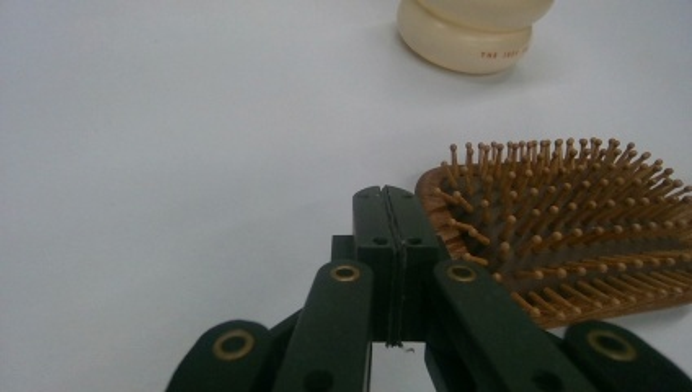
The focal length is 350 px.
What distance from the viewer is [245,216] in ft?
0.518

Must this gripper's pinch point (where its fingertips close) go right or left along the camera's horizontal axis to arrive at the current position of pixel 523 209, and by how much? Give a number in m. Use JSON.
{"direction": "right", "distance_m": 0.058}

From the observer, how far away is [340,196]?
172 millimetres

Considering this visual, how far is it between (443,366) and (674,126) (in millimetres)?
299

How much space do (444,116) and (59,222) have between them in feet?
0.679

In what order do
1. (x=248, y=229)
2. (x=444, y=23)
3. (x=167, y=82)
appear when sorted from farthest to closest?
(x=444, y=23)
(x=167, y=82)
(x=248, y=229)

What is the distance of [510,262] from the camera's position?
0.399 ft

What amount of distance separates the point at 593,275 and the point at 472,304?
0.093 meters

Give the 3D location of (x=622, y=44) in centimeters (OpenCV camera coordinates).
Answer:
(26.3, -14.2, 33.2)

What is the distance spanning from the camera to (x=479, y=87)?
25.2 cm

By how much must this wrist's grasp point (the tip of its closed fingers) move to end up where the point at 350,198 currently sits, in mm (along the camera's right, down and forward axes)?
(-8, -5, 60)

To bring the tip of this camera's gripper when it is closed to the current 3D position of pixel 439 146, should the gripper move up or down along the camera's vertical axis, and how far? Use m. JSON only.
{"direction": "up", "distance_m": 0.035}

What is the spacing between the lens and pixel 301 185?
0.174m

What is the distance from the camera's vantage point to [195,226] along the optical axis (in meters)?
0.151

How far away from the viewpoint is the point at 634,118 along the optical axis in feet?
0.835

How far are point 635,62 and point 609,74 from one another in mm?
46

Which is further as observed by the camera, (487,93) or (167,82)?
(487,93)

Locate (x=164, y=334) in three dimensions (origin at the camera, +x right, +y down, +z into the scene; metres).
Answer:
(-0.064, 0.049, 0.123)

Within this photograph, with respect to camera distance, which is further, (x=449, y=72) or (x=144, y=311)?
(x=449, y=72)

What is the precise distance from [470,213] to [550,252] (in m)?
0.032

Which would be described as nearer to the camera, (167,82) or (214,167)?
(214,167)

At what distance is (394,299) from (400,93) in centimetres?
18.4

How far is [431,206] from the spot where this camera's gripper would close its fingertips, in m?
0.044

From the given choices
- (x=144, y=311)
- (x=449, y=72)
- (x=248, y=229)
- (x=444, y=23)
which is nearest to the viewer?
(x=144, y=311)

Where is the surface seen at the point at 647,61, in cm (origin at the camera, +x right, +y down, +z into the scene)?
(27.3, -12.1, 31.7)

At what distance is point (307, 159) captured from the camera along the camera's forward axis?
18.5 cm

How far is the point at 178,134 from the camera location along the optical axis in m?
0.184
